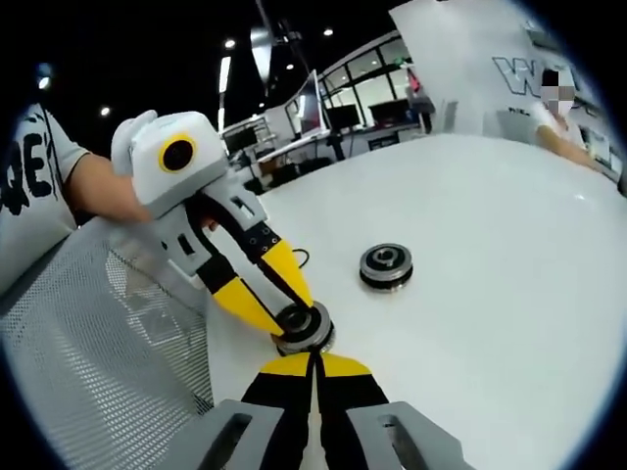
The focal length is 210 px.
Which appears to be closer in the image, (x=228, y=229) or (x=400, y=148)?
(x=228, y=229)

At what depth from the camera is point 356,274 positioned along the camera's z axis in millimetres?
177

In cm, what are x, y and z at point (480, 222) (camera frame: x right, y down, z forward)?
(18.3, -3.0, 17.4)

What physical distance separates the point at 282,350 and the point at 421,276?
0.12 m

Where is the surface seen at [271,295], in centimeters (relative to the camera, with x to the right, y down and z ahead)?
(-4.1, 4.3, 18.9)

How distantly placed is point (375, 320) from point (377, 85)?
4.04m

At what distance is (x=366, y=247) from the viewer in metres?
0.21

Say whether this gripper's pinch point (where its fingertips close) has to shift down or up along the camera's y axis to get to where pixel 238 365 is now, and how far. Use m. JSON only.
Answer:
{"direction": "down", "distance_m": 0.025}

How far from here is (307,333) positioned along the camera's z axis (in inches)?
4.72

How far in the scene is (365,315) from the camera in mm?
138

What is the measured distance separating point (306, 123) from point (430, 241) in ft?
2.57

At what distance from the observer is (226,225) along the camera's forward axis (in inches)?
6.03

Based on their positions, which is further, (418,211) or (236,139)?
(236,139)

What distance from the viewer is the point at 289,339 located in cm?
12.0

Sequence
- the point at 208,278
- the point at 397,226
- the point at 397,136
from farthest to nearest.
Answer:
the point at 397,136 > the point at 397,226 > the point at 208,278

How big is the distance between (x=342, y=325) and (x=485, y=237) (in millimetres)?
164

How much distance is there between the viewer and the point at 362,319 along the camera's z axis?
0.445 ft

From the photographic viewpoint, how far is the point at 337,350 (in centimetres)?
12.2

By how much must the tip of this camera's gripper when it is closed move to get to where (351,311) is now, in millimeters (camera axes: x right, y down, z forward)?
(22, -16, 20)

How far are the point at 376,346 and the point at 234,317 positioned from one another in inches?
5.13

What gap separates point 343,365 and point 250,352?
8.6 cm

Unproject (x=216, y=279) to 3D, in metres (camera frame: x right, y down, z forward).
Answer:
(-0.063, 0.019, 0.121)

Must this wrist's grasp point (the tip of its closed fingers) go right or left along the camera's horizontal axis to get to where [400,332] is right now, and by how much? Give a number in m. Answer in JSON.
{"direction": "right", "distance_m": 0.050}

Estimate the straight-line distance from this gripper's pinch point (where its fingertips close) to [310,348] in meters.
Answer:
0.01

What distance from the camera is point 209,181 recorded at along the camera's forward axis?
0.14 m

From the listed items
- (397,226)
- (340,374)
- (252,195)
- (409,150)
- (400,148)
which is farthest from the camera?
(400,148)

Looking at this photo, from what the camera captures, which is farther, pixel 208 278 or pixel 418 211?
pixel 418 211
